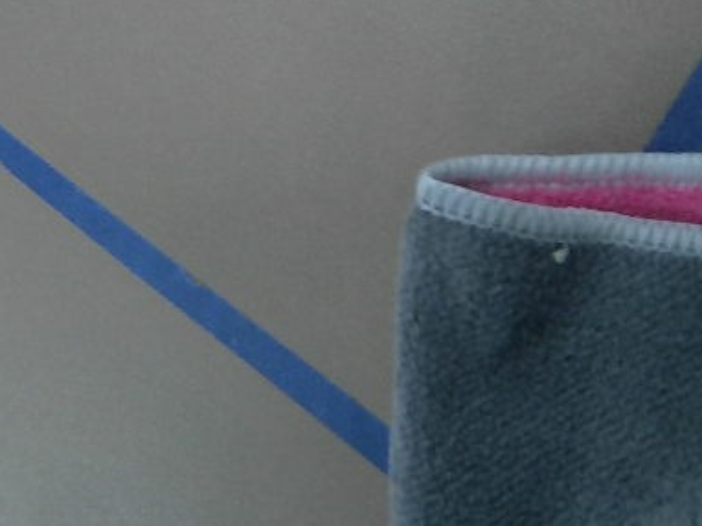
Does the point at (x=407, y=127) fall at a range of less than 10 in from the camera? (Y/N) Y
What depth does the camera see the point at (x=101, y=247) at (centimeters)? Somewhere near 23.8 cm.
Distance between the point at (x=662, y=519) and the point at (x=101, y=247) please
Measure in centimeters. The distance is about 15.8 cm.
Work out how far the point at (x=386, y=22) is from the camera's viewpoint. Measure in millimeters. That's 196 mm.
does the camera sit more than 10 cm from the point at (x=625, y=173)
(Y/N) Y
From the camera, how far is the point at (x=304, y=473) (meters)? 0.214 m from the camera.
